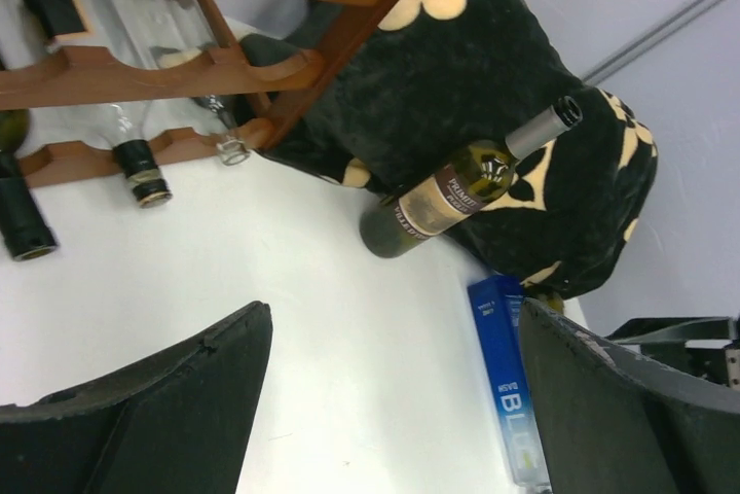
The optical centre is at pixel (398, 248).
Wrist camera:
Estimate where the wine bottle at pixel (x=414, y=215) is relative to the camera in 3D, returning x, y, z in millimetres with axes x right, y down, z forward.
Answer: [18, -37, 502]
